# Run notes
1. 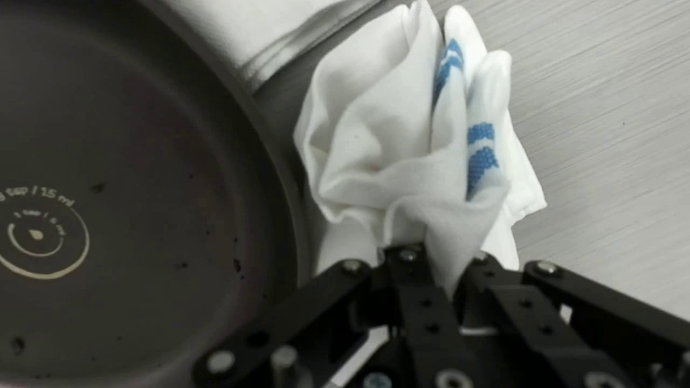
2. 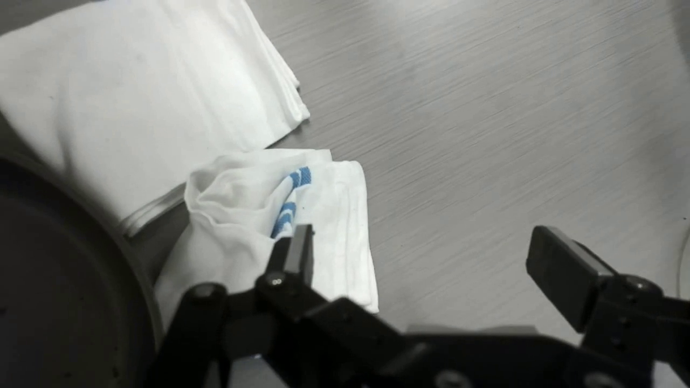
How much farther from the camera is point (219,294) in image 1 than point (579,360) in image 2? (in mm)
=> 182
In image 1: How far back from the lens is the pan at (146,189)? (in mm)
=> 231
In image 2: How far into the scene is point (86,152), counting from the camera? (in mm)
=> 275
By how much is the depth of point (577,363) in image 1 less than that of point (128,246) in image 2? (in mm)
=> 188
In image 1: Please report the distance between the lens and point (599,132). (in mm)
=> 249
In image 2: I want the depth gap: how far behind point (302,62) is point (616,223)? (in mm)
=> 95
